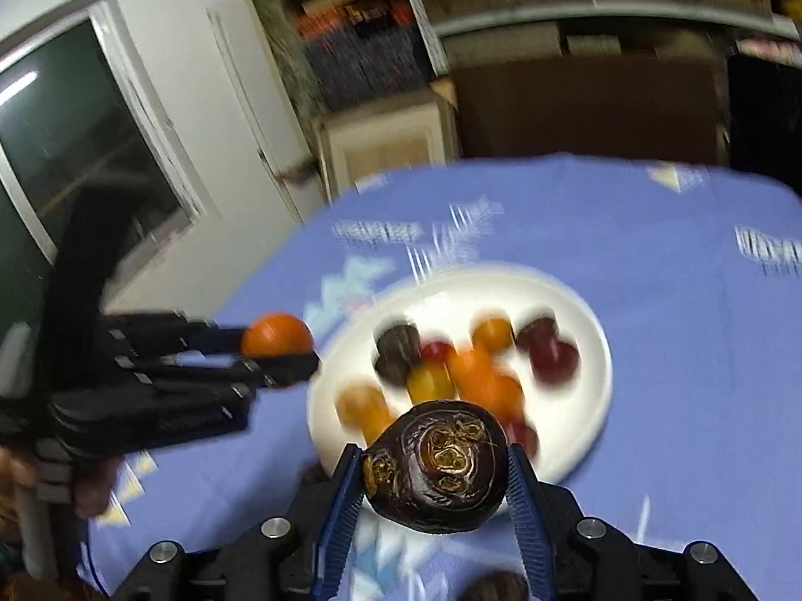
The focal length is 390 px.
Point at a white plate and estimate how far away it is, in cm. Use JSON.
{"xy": [568, 414], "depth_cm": 28.2}
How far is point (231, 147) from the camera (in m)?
1.18
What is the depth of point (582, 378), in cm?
29.3
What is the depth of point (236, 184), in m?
1.25
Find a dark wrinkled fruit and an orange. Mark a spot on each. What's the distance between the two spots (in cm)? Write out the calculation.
Dark wrinkled fruit: at (434, 474), depth ≈ 10.5 cm
Orange: at (279, 333), depth ≈ 20.3 cm
Gap in the image plane ≈ 9.7 cm
Depth gap = 20.3 − 10.5 = 9.8 cm
Straight-line distance = √(gap in the image plane² + depth gap²) = √(9.7² + 9.8²) = 13.8 cm
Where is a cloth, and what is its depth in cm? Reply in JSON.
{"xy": [749, 431], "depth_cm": 22.4}
